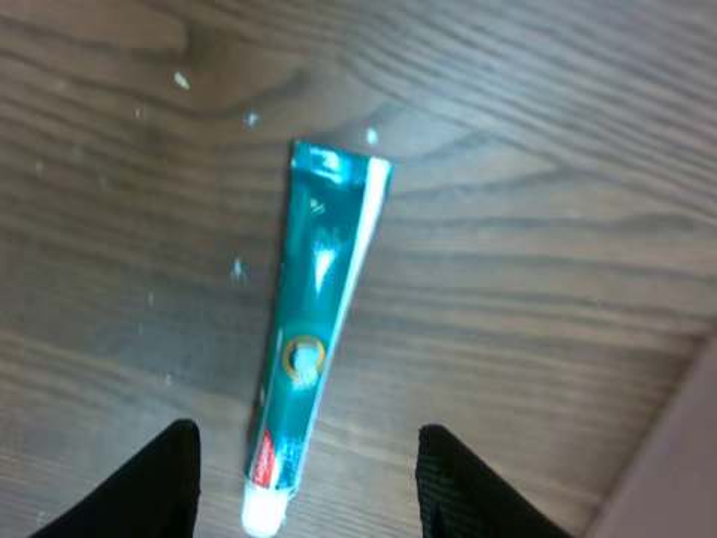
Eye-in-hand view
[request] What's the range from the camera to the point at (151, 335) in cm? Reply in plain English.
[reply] Looking through the camera, the point at (151, 335) is about 17.9 centimeters away.
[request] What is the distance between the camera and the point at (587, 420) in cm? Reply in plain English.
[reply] From the lens, the point at (587, 420) is about 21.3 centimeters away.
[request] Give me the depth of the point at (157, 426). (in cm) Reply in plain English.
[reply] As far as I can tell, the point at (157, 426) is 19.1 centimeters from the camera.
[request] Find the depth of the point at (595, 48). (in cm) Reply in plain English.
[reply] The distance between the lens and the point at (595, 48) is 17.0 centimeters.
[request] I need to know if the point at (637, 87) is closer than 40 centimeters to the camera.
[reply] yep
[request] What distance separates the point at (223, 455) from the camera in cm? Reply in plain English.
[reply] The point at (223, 455) has a depth from the camera of 19.8 centimeters.
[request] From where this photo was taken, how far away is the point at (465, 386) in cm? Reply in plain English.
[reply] Looking through the camera, the point at (465, 386) is about 20.2 centimeters away.
